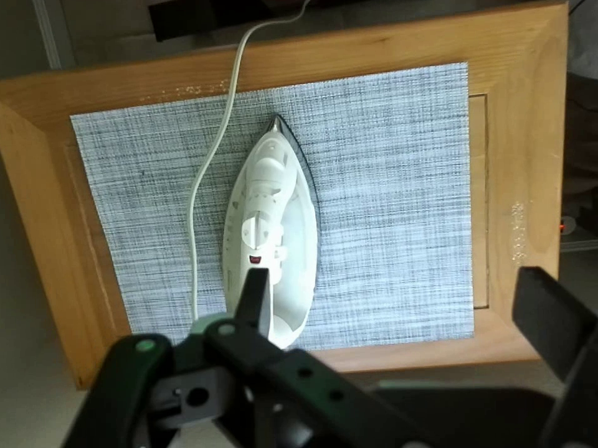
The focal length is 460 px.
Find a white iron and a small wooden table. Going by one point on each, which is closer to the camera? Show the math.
White iron: at (265, 206), depth ≈ 43.1 cm
Small wooden table: at (529, 156), depth ≈ 50.9 cm
Depths: 43.1 < 50.9
Closer: white iron
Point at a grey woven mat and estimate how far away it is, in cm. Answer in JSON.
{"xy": [392, 186], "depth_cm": 52.9}
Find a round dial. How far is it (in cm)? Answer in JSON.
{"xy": [255, 229], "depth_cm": 42.1}
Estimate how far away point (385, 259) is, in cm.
55.6
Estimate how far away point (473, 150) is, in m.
0.512
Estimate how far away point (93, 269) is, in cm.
59.2
